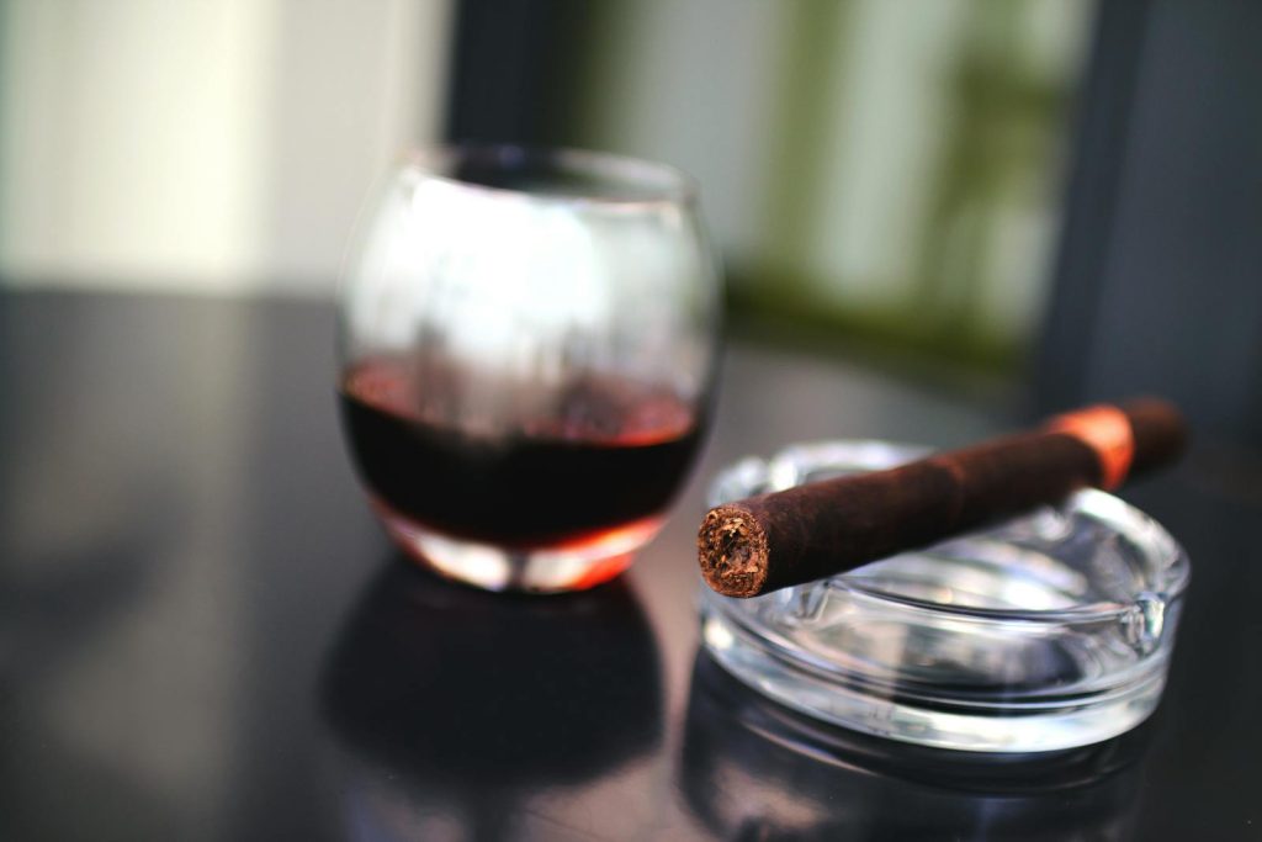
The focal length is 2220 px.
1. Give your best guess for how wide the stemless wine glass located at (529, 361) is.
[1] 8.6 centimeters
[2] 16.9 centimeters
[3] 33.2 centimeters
[1] 8.6 centimeters
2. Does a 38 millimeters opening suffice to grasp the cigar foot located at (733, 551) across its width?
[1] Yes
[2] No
[1] Yes
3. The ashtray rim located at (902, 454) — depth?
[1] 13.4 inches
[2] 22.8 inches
[2] 22.8 inches
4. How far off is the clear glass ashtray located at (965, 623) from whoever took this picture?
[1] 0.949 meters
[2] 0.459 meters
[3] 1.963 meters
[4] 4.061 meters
[2] 0.459 meters
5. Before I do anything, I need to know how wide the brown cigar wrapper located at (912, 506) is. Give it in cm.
1.7 centimeters
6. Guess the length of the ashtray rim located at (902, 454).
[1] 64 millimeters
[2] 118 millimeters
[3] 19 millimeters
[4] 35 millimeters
[2] 118 millimeters
